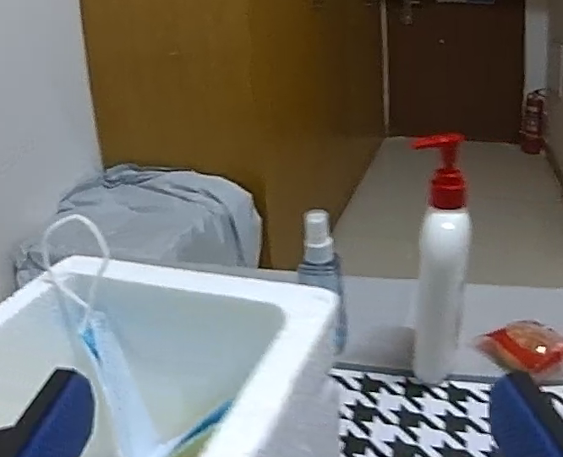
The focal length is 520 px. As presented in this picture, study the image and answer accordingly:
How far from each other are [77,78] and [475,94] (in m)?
2.973

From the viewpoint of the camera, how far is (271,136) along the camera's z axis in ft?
5.250

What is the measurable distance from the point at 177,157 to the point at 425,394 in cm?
135.1

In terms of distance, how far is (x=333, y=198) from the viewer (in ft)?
7.940

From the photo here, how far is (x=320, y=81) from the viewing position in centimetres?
210.2

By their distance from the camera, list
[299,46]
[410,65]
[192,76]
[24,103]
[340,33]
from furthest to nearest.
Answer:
[410,65]
[340,33]
[299,46]
[192,76]
[24,103]

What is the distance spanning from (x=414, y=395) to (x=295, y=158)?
4.927ft

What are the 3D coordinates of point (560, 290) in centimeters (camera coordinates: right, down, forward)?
(30.5, 6.7, 50.6)

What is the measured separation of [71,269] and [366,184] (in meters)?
2.794

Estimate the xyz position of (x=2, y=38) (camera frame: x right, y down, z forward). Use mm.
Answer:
(-770, -524, 1214)

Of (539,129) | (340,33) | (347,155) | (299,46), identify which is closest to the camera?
(299,46)

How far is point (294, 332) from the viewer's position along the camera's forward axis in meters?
0.223

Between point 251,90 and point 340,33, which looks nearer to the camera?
point 251,90

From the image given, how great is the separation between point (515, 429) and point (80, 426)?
9.2 centimetres

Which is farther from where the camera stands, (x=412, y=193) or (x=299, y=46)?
(x=412, y=193)

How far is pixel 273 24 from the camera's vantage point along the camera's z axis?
1541 millimetres

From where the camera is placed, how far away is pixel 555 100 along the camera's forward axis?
298.8 centimetres

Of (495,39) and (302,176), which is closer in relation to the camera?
(302,176)

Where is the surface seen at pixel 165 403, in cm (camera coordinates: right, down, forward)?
(-7.2, 10.8, 30.4)

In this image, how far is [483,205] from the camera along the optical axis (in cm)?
261.9

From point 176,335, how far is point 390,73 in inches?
148.59

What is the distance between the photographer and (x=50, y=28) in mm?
1386

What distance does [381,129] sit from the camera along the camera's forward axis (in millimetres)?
3725
